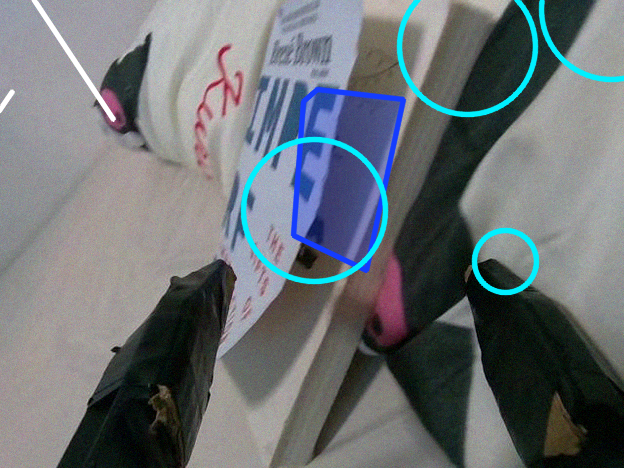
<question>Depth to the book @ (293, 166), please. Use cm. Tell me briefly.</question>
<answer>15cm.</answer>
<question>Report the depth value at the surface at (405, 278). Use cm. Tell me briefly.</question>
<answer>It's about 14cm away.</answer>
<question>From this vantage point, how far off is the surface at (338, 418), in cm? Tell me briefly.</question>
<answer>17cm from the camera.</answer>
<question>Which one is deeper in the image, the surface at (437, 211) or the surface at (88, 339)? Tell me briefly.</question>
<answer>It's the surface at (88, 339).</answer>
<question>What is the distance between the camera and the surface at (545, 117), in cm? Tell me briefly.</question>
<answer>It's about 10cm away.</answer>
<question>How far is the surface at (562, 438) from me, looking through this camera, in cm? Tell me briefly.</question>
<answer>Maybe 6cm.</answer>
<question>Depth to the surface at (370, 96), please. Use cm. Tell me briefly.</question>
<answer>Looks like 14cm.</answer>
